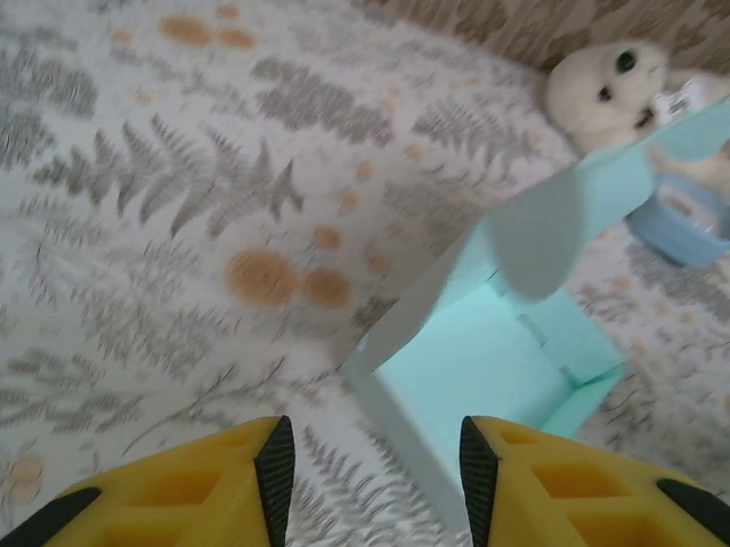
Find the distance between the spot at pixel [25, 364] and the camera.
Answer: 7.8 in
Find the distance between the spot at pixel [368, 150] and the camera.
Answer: 14.5 in
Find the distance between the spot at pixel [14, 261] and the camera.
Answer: 8.7 in
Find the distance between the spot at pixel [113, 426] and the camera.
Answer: 7.8 in
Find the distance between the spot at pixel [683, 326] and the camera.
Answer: 15.9 in
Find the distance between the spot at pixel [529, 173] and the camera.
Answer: 17.4 in
